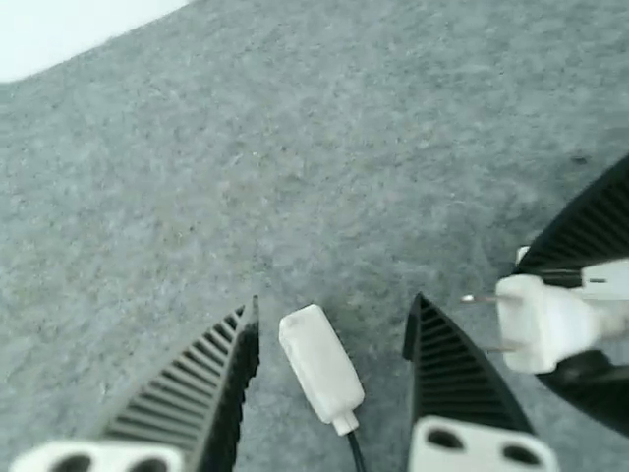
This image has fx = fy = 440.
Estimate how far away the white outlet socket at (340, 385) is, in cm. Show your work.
Physical size ≈ 2.5 cm
Edge pixels: (309, 401), (358, 377)
Size in the image = √((358 - 309)² + (401 - 377)²) = 55 px
Distance = focal length × physical size / size in the image = 440 × 2.5 / 55 = 20.0 cm
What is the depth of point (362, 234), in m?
0.248
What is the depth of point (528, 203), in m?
0.233
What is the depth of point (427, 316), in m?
0.121
